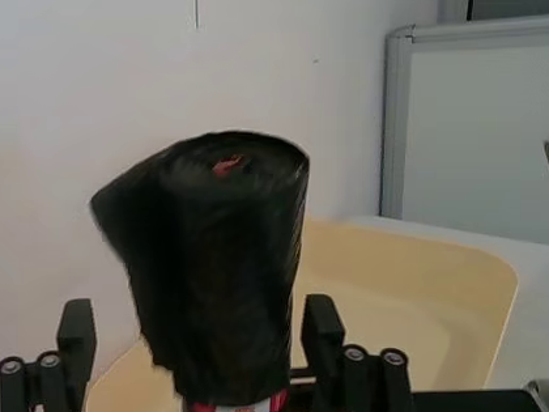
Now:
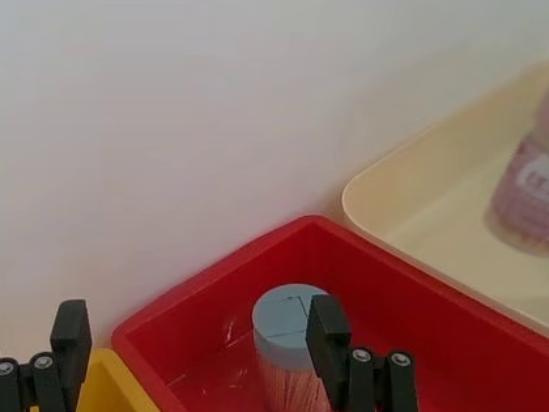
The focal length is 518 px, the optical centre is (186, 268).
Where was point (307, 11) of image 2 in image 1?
[9, 251]
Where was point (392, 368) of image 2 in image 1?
on the gripper
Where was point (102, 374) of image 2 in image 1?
out of view
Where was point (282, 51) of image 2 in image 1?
out of view
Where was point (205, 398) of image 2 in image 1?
out of view
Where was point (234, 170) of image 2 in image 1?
out of view
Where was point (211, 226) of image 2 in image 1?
out of view
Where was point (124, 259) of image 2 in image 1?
out of view
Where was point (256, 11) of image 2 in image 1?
out of view
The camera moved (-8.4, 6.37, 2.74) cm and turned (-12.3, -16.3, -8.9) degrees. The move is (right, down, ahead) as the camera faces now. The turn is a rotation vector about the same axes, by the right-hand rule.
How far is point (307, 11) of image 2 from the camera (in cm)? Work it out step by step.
Same point in image 1: (9, 251)
Lens distortion: small
Corrected for the turn = (9, 251) rotated by (12.3, 16.3, 8.9) degrees = (173, 125)
Shift in x = 173 - 307 = -134 px
Pixels from centre = 173 - 186 = -13 px
Depth = (focal length · move right - pixels from centre · move ahead) / shift = (518 · (-8.4) - (-13) · 2.74) / (-134) = (-4351.2 - (-35.62)) / (-134) = -4315.58 / (-134) = 32.2 cm
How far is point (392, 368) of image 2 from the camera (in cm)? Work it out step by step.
Same point in image 1: it moves with the camera, so can't triangulate
Depth ≈ 14.0 cm
